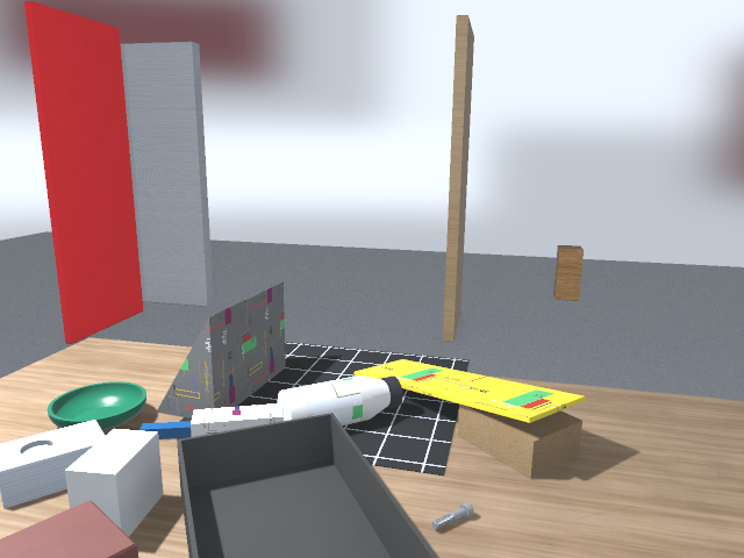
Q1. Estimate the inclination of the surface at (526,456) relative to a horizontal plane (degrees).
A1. about 90 deg

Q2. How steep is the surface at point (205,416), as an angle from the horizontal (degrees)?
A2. about 2 deg

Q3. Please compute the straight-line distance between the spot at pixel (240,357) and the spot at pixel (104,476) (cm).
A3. about 21.7 cm

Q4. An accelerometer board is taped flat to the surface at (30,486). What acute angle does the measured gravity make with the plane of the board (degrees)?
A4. about 0 deg

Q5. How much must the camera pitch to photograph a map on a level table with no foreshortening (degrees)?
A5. about 77 deg

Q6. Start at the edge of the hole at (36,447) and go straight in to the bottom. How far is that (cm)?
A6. about 0.4 cm

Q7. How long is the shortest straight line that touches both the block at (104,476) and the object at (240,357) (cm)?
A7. about 11.3 cm

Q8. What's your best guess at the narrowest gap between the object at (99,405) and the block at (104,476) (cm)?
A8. about 8.5 cm

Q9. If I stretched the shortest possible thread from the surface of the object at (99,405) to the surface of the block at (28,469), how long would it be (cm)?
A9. about 1.4 cm

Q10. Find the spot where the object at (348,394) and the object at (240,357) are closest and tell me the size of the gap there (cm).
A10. about 5.9 cm

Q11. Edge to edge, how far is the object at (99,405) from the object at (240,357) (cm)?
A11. about 1.4 cm

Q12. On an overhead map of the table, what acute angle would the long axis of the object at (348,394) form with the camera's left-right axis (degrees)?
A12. about 27 deg

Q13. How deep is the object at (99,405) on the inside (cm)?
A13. about 1.9 cm

